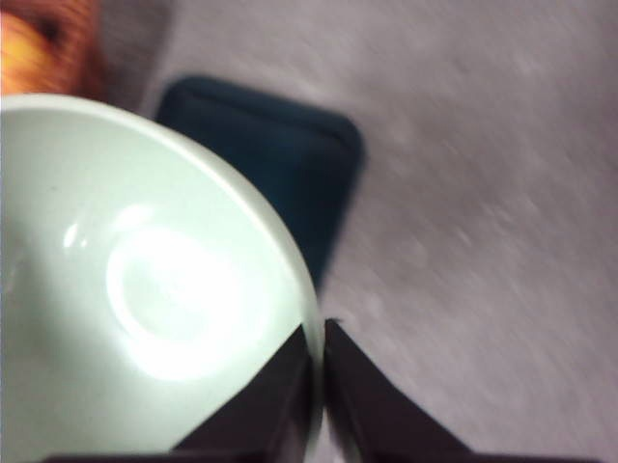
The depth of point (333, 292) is 288 millimetres.
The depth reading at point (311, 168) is 300 millimetres.
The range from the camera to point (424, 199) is 285 millimetres.
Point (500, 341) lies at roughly 264 millimetres from the camera.
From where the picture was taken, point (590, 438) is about 247 millimetres away.
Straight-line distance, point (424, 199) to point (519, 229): 60 millimetres.
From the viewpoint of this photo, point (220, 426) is 73 millimetres away.
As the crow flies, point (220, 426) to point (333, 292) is 217 millimetres.
